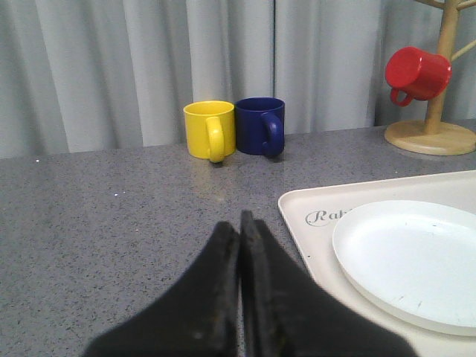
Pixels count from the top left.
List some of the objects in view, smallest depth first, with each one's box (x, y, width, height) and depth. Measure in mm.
1. white plate: [332, 200, 144, 136], 370 mm
2. white tray: [278, 170, 198, 187], 454 mm
3. red mug: [385, 47, 66, 59], 547 mm
4. yellow mug: [184, 100, 52, 62], 583 mm
5. dark blue mug: [235, 97, 50, 60], 604 mm
6. wooden mug tree: [385, 0, 91, 155], 644 mm

